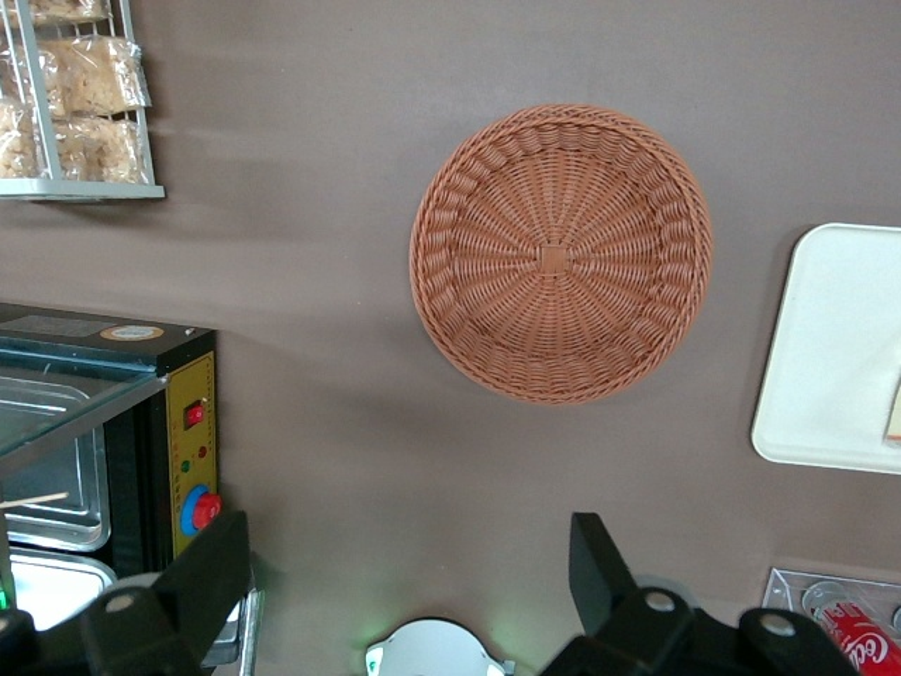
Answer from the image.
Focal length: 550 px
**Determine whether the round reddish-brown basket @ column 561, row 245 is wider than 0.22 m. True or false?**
true

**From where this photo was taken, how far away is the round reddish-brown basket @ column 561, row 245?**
571 mm

